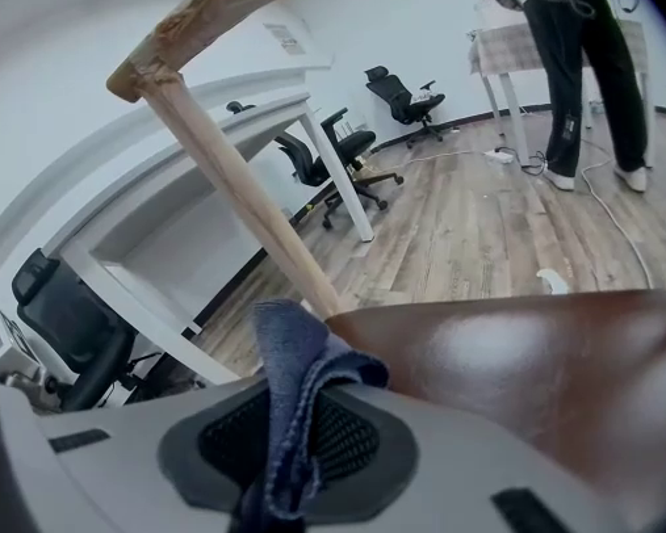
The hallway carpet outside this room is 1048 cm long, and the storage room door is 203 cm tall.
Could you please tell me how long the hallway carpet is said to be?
1048 cm
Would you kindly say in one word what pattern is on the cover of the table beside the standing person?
Checkered
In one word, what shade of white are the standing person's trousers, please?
Black
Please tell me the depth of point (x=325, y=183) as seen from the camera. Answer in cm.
Roughly 219 cm.
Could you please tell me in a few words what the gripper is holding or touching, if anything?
A blue cloth
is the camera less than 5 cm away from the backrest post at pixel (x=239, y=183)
no
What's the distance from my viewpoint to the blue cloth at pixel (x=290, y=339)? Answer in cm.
Roughly 9 cm from the viewpoint.
